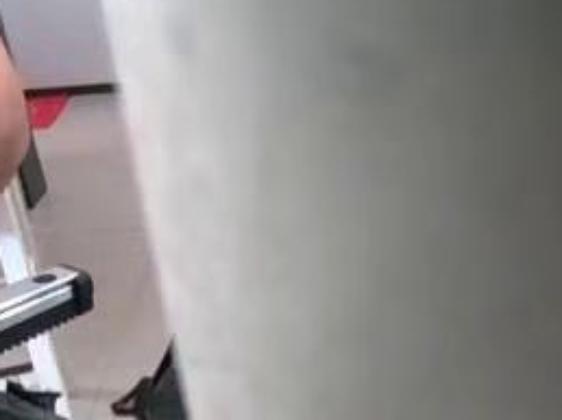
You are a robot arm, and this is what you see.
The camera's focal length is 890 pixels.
Give me the range from the camera to the point at [70, 303]. I need it in centimeters. Format: JSON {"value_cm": 24.4}
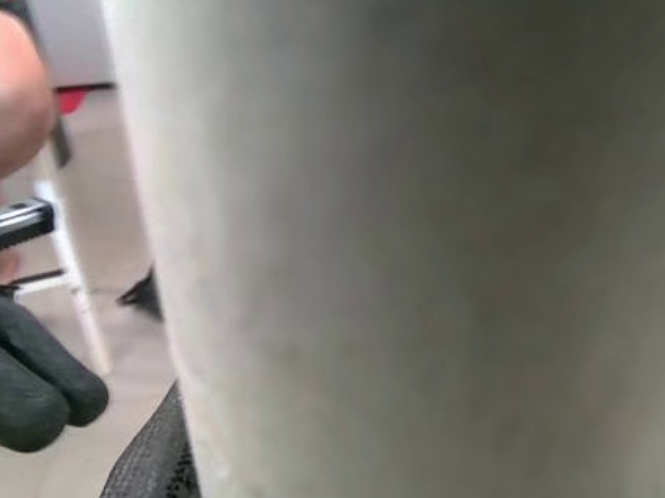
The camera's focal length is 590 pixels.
Give me the range from the camera to the point at [621, 259]. I need it in centimeters. Format: JSON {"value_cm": 4.9}
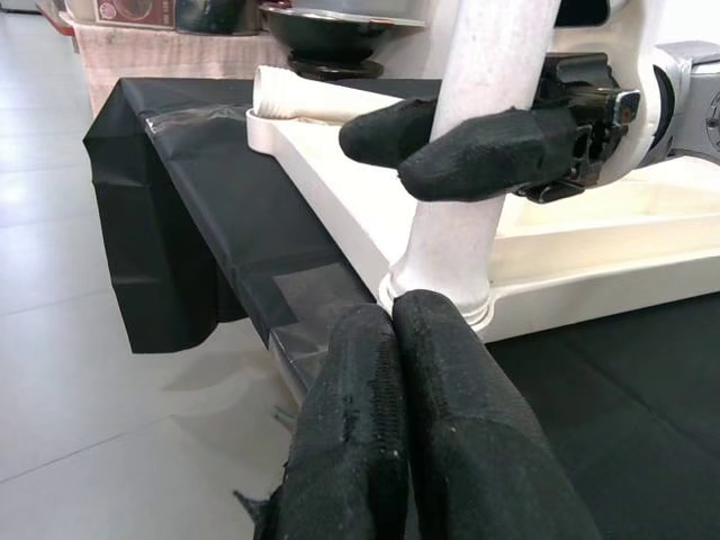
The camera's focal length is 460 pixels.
Give me the range from the camera to the point at [581, 393]. I need it in centimeters. Format: JSON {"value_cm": 24.6}
